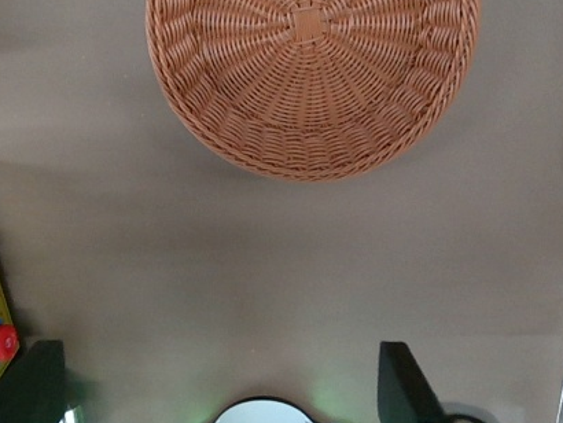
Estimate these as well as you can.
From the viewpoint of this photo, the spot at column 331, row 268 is 25.2 inches away.
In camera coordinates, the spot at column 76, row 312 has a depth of 26.5 inches.
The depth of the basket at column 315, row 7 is 19.5 inches.
